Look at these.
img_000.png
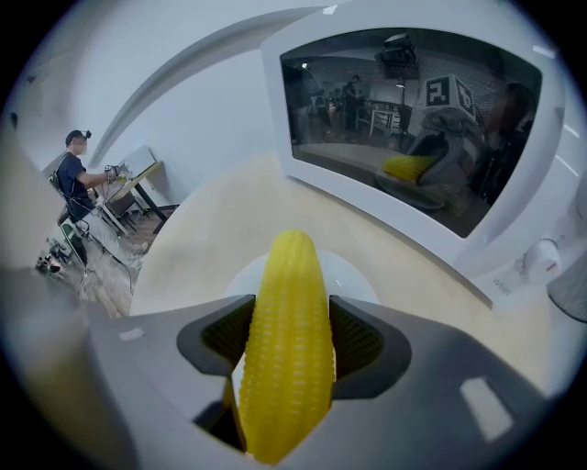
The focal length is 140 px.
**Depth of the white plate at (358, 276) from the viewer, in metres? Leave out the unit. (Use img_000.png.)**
0.132

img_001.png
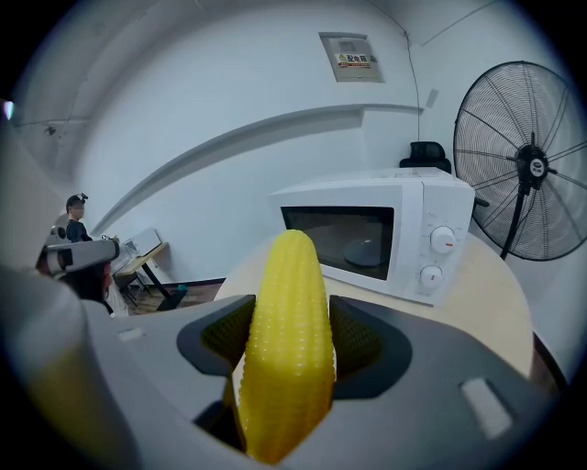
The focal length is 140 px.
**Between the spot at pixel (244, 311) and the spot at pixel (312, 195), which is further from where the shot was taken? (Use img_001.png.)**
spot at pixel (312, 195)

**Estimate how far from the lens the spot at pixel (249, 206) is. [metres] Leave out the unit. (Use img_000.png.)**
0.247

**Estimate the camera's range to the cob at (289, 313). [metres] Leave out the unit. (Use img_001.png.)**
0.067

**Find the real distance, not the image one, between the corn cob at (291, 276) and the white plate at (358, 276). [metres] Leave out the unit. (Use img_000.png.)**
0.077

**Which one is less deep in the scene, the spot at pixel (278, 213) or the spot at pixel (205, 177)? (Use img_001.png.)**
spot at pixel (278, 213)

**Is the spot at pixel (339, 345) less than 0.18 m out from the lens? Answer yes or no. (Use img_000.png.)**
yes

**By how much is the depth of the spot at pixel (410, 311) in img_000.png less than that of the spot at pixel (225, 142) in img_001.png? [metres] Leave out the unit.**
0.920

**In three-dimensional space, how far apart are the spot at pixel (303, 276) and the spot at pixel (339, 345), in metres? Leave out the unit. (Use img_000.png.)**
0.059

